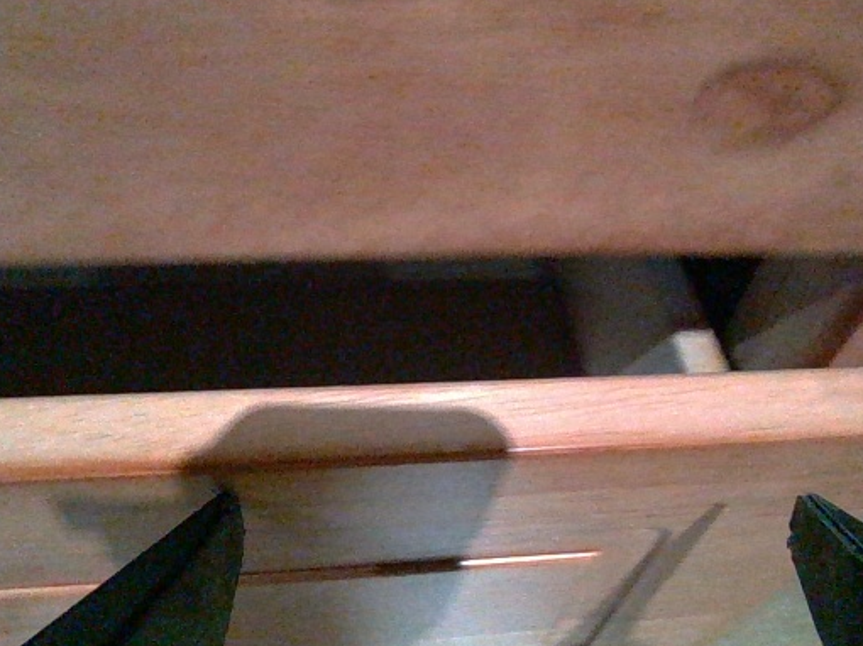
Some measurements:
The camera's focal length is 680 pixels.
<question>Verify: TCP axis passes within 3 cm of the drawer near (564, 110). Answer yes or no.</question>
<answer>No</answer>
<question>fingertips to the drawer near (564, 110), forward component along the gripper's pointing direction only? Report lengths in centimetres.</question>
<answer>2.2 cm</answer>
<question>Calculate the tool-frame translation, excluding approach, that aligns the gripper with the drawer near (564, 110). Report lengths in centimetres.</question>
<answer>Right: 0.7 cm and up: 5.4 cm</answer>
